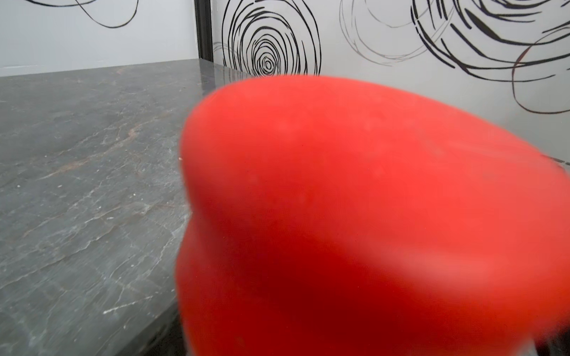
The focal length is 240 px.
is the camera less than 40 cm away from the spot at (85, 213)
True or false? True.
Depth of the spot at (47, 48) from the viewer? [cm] That's 44.0 cm.
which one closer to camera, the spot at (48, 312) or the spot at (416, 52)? Going with the spot at (48, 312).
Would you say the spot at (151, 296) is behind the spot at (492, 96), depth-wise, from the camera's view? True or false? False.
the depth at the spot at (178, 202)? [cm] 21.6 cm.
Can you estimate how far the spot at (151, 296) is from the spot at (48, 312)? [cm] Approximately 5.1 cm.
